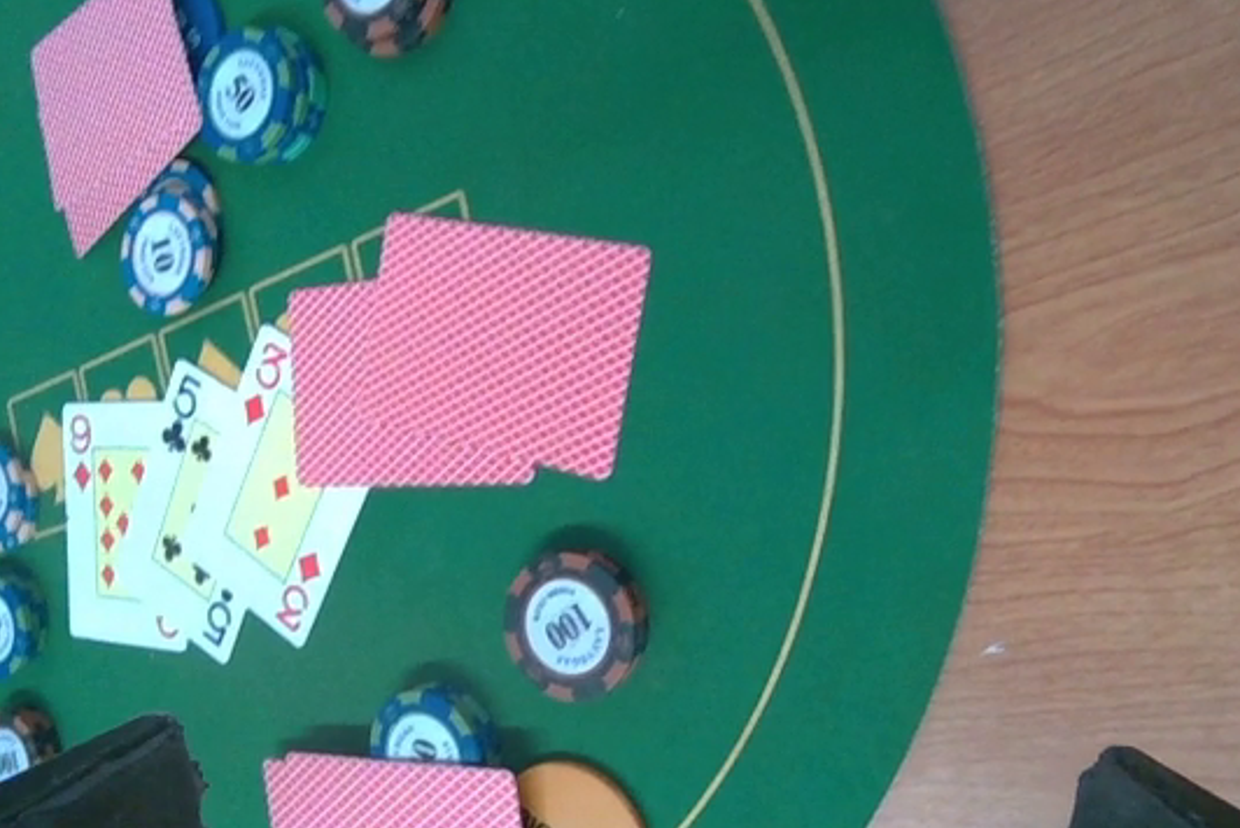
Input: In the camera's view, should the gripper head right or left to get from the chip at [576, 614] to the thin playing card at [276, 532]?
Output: left
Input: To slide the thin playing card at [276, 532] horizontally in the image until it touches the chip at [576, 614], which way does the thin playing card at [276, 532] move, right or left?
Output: right
